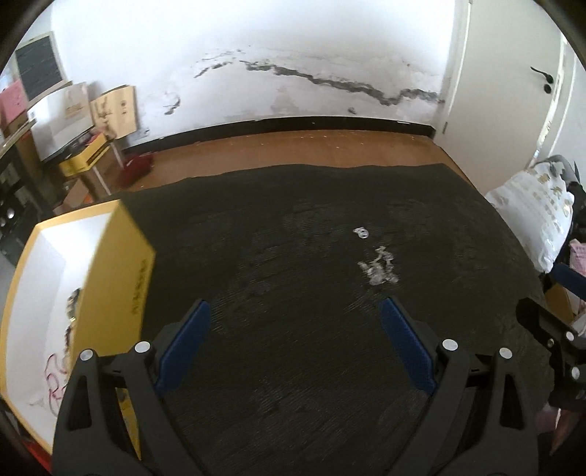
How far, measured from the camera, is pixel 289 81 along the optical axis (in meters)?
1.16

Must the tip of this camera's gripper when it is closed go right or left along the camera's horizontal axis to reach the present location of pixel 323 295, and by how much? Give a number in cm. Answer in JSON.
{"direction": "right", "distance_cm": 3.5}

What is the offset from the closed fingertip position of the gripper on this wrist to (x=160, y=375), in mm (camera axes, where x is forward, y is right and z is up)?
(-75, -45, -12)

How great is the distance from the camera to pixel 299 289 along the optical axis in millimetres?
255

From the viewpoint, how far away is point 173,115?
118.4 centimetres

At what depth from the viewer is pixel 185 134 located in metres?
1.31

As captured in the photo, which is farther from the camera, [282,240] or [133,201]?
[133,201]

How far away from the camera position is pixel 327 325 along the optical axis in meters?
0.23

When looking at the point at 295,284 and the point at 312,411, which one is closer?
the point at 312,411

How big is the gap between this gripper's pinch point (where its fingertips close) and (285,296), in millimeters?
124

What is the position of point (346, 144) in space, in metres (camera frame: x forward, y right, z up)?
(1.329, 0.338, 0.597)

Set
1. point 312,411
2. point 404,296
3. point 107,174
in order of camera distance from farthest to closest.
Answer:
point 107,174 > point 404,296 > point 312,411

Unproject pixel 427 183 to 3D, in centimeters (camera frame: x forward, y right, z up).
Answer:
(39.0, 27.1, 11.0)

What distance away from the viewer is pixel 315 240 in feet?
0.98

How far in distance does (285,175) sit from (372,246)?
0.20m

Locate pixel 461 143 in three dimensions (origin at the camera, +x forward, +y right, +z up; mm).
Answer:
(1165, 1193, 665)

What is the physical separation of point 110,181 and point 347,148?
150.7 centimetres

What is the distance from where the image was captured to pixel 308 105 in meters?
1.31

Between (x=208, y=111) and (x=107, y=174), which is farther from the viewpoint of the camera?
(x=208, y=111)

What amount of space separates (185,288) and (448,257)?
36.9cm

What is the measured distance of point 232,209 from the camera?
1.096 feet

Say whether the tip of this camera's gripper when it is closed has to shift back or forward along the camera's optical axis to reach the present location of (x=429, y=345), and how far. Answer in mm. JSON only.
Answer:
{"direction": "back", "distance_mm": 65}

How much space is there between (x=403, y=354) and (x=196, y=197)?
0.37 meters

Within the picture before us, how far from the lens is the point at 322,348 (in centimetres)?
21.2

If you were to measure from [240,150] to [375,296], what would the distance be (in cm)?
127.0

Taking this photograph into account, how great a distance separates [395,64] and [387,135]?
56.1cm

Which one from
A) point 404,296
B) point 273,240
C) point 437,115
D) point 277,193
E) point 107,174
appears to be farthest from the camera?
point 437,115
